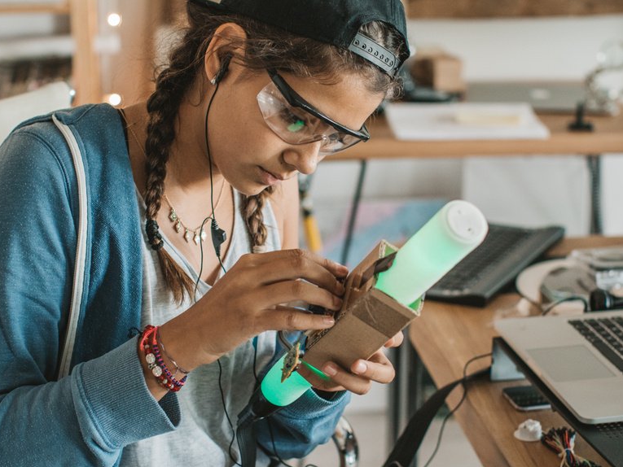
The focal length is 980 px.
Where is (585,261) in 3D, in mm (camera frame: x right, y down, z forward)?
(500, 51, 1788)

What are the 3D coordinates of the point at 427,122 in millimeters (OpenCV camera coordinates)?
(318, -303, 2685)

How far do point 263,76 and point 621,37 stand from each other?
2602 mm

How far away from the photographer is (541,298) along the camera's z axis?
1.68 metres

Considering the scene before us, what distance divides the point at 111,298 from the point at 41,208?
0.48 ft

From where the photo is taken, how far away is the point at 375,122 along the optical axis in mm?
2810

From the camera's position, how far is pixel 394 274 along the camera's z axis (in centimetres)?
87

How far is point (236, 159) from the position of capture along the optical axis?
115 centimetres

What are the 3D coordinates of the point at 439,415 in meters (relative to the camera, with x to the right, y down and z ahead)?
(0.34, 0.49, 2.62)

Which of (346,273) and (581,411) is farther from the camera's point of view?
(581,411)

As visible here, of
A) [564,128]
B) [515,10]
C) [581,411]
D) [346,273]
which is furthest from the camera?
[515,10]

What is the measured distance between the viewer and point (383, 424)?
291 centimetres

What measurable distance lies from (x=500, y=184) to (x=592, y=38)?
0.60 m

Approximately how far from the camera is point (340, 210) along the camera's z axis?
337cm

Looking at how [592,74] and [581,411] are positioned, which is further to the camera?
[592,74]

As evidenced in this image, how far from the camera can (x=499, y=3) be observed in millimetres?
3216

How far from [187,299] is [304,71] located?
37 centimetres

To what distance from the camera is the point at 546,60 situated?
3378 millimetres

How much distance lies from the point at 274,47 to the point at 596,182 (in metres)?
2.07

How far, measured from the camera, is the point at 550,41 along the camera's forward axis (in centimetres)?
336

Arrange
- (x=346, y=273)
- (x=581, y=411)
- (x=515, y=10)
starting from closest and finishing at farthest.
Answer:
(x=346, y=273) → (x=581, y=411) → (x=515, y=10)

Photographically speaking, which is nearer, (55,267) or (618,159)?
(55,267)
